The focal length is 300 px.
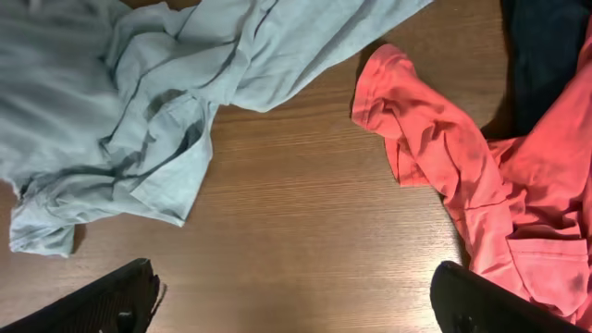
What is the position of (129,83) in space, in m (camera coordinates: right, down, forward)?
(-0.163, -0.081, 0.296)

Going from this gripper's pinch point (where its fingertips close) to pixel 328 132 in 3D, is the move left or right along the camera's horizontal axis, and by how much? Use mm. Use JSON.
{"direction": "right", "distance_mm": 37}

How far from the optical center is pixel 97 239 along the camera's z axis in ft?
1.184

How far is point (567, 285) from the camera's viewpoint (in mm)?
255

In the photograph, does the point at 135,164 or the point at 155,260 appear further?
the point at 155,260

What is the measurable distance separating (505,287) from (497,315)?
286mm

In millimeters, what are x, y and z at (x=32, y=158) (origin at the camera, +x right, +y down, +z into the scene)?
(-275, -7, 313)

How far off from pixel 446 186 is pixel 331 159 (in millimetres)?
112

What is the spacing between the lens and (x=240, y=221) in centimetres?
33.6

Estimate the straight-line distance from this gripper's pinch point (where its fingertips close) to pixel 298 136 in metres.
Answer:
0.229

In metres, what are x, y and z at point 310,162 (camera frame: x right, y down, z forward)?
(0.018, -0.003, 0.317)

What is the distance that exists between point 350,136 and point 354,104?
32 millimetres

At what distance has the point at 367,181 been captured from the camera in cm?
31.3

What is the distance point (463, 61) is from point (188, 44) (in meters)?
0.272

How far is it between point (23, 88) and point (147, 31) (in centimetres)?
14.5

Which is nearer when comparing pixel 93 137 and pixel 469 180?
pixel 469 180

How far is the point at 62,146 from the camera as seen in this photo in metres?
0.302

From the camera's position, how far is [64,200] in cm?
31.0

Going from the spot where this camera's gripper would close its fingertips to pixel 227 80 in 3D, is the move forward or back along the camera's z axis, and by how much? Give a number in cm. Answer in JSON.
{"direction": "forward", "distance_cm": 18.4}

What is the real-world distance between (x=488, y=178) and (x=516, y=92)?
90 mm

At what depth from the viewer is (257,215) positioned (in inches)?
13.07

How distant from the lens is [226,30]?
29.9 cm

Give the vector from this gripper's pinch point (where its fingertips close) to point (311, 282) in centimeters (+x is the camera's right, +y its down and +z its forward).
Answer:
(2.0, 9.6, 24.1)

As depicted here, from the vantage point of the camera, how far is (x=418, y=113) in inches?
10.77
